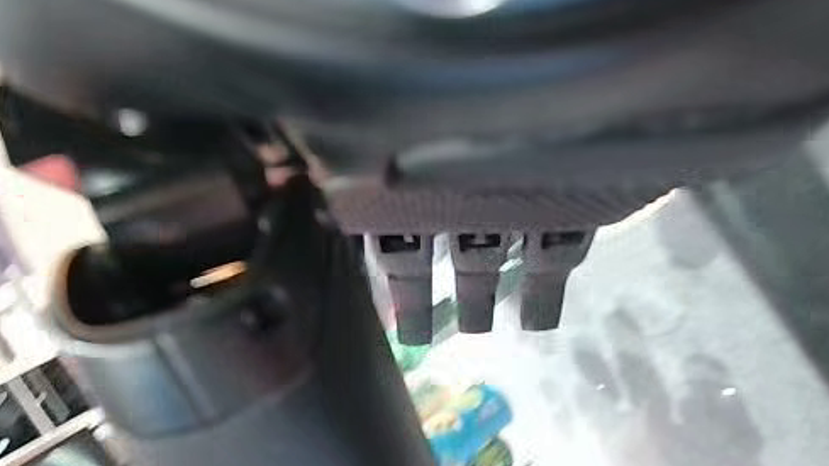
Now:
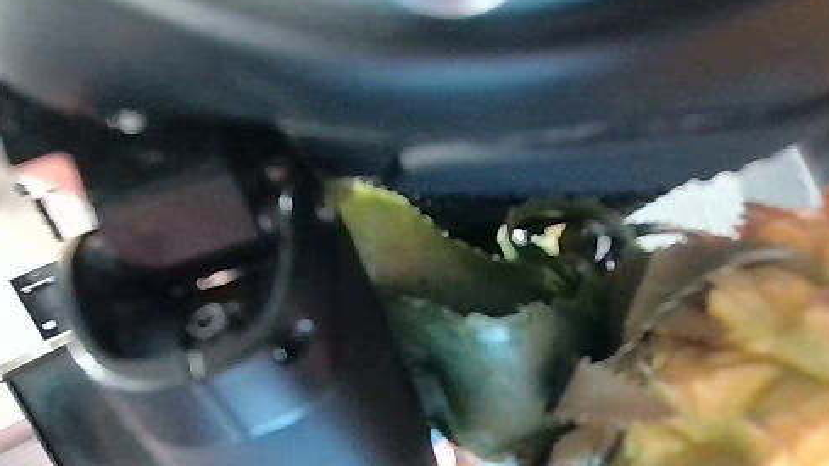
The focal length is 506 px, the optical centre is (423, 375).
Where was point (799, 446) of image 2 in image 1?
moved
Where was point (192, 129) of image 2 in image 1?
on the gripper
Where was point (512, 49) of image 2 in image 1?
on the gripper
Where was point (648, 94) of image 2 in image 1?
on the gripper
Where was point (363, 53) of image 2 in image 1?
on the gripper
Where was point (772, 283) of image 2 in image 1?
moved
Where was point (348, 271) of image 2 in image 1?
on the gripper
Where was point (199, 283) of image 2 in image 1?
on the gripper
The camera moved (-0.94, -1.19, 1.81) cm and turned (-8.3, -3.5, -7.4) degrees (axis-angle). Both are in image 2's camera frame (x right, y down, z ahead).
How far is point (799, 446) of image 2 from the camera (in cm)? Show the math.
Match in image 1: it moved, so can't triangulate
Depth by eye ≈ 7.7 cm
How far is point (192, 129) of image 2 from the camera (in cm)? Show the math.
Match in image 1: it moves with the camera, so can't triangulate
Depth by eye ≈ 5.1 cm
